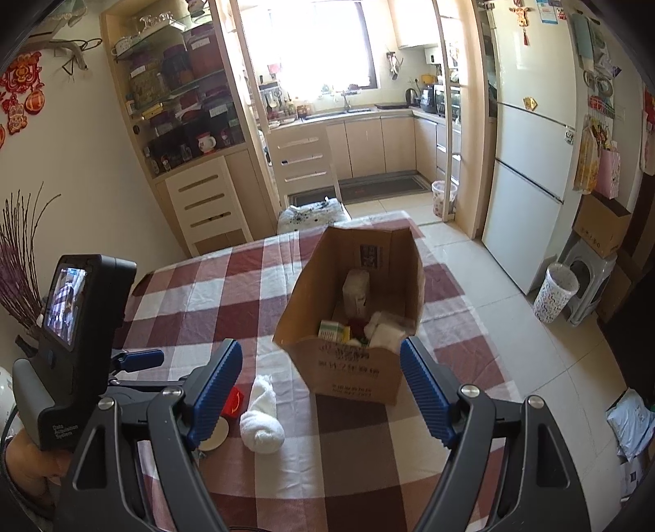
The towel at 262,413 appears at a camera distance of 33.2 cm.
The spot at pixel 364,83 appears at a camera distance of 224.7 cm.
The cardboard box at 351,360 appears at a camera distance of 28.0 cm.
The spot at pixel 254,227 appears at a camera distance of 154.8 cm.
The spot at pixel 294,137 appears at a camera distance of 129.9 cm.
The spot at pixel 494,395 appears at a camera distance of 30.0 cm.
